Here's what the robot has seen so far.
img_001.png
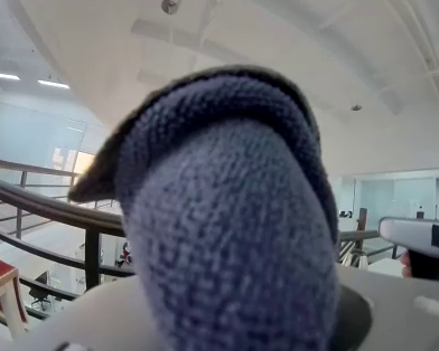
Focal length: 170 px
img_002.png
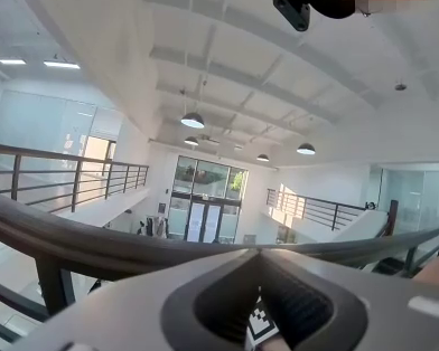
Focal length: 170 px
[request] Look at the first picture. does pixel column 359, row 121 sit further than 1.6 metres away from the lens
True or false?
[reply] True.
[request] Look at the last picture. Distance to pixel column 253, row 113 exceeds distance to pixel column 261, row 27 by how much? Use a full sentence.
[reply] The depth of pixel column 253, row 113 minus the depth of pixel column 261, row 27 comes out to 3.00 metres.
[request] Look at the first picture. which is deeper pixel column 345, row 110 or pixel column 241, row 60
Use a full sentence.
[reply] Ranking pixel column 345, row 110 and pixel column 241, row 60 by depth, the farther comes out as pixel column 345, row 110.
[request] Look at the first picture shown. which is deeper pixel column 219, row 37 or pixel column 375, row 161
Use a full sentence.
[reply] Of pixel column 219, row 37 and pixel column 375, row 161, the more remote from the camera is pixel column 375, row 161.
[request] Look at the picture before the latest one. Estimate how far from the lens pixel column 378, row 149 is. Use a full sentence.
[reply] Seen from the camera, pixel column 378, row 149 lies at a depth of 2.83 metres.
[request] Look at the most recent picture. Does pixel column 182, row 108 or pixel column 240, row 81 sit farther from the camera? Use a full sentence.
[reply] Of the pair pixel column 182, row 108 and pixel column 240, row 81, the one farther out is pixel column 182, row 108.
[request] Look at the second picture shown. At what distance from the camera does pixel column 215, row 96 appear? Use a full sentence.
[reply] The distance between the camera and pixel column 215, row 96 comes out to 4.91 metres.
